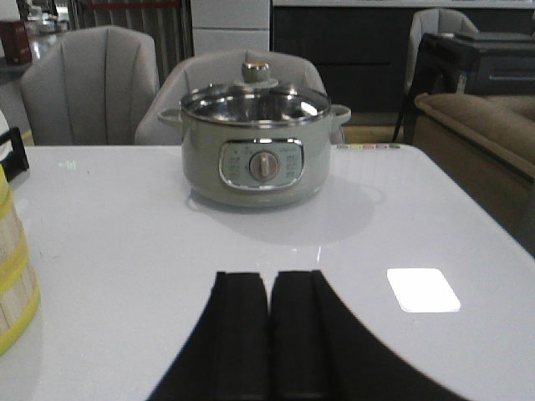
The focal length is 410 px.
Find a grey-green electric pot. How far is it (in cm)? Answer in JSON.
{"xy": [257, 144], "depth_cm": 55.8}
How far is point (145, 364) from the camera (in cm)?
37.6
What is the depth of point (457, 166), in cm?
140.5
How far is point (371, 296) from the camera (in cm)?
45.1
